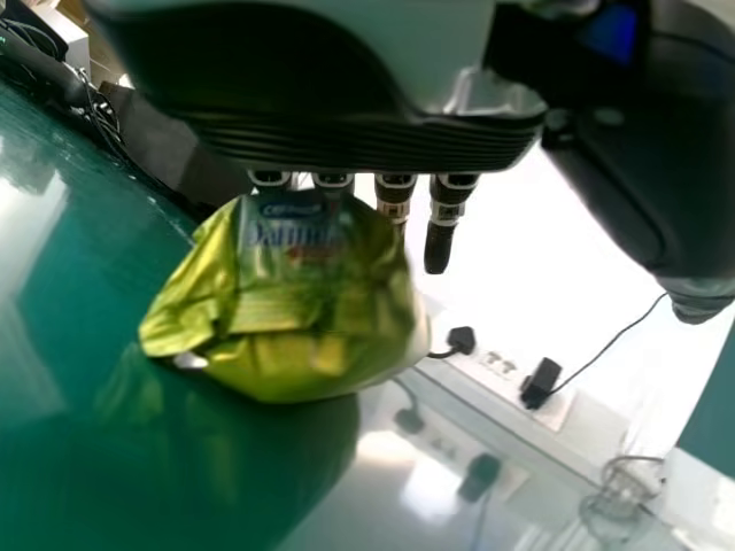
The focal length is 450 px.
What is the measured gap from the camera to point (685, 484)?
1.424 ft

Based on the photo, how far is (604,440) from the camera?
484 millimetres

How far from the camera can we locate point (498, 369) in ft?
1.776

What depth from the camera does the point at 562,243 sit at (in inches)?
24.65

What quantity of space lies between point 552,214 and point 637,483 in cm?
39.3

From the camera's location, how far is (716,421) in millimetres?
485

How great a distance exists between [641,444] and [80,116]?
0.771 m

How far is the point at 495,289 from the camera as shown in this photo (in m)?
0.620

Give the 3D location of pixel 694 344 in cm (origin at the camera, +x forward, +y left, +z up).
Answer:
(53.1, -43.1, -11.1)

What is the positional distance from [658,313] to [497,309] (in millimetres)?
231

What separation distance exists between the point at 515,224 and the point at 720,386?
378 mm

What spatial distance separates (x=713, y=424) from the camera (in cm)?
48.5

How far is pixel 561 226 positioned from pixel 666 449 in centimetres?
34.7

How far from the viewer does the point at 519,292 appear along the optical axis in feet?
2.009

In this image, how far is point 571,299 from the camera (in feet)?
1.946

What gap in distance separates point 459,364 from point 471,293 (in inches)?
4.76

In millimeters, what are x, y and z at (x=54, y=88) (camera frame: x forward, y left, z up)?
(368, 328, 177)

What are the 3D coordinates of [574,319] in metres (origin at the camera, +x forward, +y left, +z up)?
(0.581, -0.263, -0.075)
